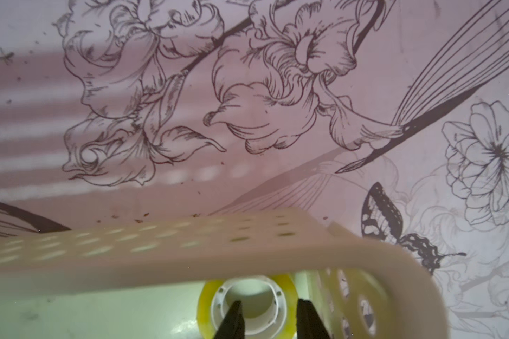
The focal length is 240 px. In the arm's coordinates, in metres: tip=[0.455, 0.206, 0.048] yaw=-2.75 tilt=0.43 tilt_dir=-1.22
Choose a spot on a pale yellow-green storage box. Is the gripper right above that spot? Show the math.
Pale yellow-green storage box: at (68, 311)
Where the gripper would land: (272, 293)
Offset right in the picture ~ -0.108 m
Offset up in the picture ~ -0.016 m
Picture right, in the arm's axes = (cos(yaw), sin(yaw)) = (cos(-2.75), sin(-2.75)) = (-0.924, -0.382)
Picture up, in the arm's axes = (-sin(yaw), cos(yaw)) = (0.382, -0.924)
Move = offset right * picture right + offset up * picture up = -0.108 * (-0.924, -0.382) + (-0.016) * (0.382, -0.924) = (0.094, 0.056) m
Target = tip + move = (0.455, 0.206) + (0.094, 0.056) = (0.549, 0.262) m
Distance to move = sqrt(0.094**2 + 0.056**2) = 0.109 m
Lined up (within 0.02 m)? 0.109 >= 0.02, so no
